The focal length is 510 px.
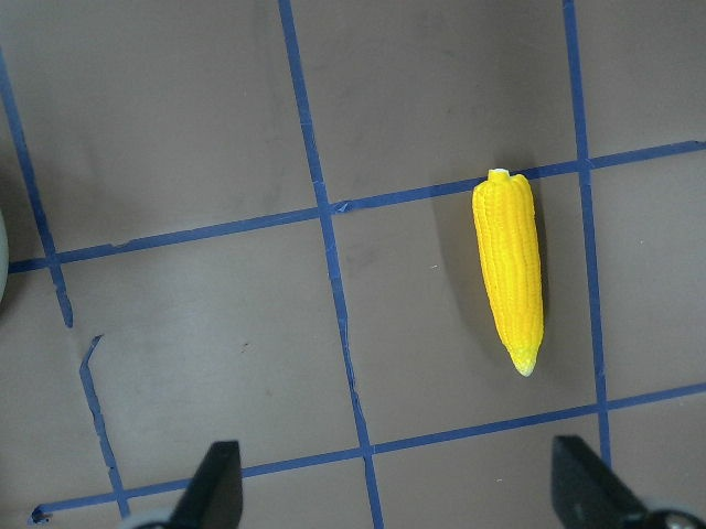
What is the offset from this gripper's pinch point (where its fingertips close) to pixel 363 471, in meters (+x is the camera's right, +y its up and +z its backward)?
(-0.003, -0.149, -0.356)

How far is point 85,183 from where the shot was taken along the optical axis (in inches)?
17.59

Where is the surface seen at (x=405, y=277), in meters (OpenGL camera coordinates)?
(0.047, -0.010, -0.478)

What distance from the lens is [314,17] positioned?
1.408 ft

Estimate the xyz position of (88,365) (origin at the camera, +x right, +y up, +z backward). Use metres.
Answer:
(-0.250, -0.093, -0.480)

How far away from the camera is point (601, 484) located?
11.8 cm

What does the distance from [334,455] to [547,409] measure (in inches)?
8.59

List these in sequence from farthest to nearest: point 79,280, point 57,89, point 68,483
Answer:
point 68,483, point 79,280, point 57,89

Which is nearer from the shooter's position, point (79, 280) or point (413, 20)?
point (413, 20)

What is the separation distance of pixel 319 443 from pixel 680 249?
395 mm

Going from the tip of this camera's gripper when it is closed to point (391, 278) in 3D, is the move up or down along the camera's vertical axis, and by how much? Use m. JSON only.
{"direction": "up", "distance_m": 0.046}

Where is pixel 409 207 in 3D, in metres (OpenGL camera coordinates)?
(0.050, 0.053, -0.465)

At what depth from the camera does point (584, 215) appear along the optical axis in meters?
0.475

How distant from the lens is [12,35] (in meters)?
0.420

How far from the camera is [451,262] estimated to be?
477 millimetres

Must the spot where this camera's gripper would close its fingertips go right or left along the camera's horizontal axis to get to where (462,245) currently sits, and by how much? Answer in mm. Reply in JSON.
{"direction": "right", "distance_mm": 88}

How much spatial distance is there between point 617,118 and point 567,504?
0.418m

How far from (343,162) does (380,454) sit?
0.290 m

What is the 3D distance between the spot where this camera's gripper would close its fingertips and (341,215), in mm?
321

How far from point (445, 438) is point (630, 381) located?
0.636 feet

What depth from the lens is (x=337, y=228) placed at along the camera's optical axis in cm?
46.6

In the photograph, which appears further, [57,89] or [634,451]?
[634,451]

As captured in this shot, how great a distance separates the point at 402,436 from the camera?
20.12 inches

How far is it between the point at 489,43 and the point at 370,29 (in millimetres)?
103

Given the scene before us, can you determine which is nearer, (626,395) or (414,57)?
(414,57)

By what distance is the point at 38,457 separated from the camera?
0.496 meters

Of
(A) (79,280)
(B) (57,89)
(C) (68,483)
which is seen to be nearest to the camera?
(B) (57,89)
